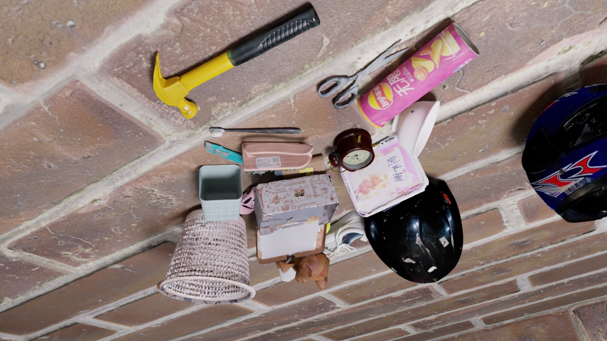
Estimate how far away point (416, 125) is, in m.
0.824
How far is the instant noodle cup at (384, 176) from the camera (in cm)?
96.3
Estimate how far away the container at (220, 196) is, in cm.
96.8
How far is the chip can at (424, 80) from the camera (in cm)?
75.8
